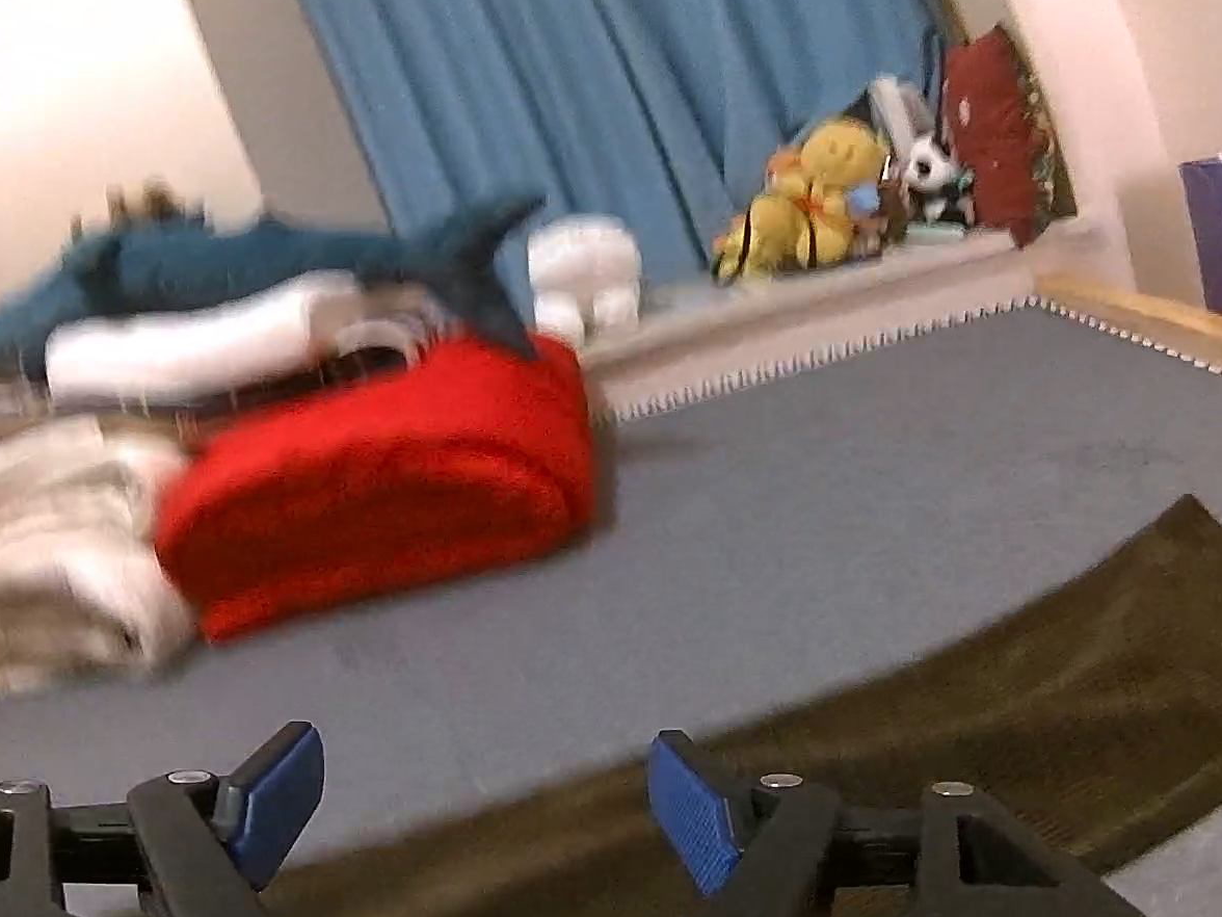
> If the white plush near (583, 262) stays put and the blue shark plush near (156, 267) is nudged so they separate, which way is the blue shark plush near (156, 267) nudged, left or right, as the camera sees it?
Left
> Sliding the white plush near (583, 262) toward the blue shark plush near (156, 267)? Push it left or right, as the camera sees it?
Left
